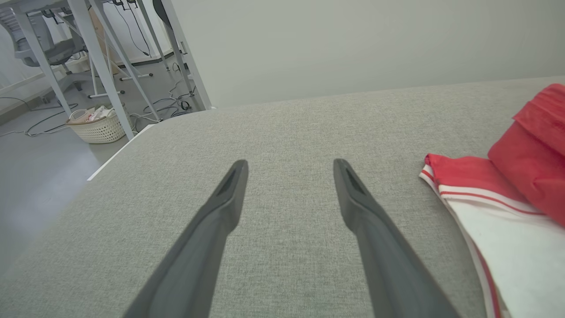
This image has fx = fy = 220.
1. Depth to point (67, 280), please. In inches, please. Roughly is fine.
about 8 in
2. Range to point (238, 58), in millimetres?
about 637 mm
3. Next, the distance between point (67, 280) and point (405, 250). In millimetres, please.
about 294 mm
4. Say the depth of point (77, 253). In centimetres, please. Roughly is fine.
about 22 cm
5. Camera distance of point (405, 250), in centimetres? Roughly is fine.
about 6 cm
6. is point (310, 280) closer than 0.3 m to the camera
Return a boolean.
true
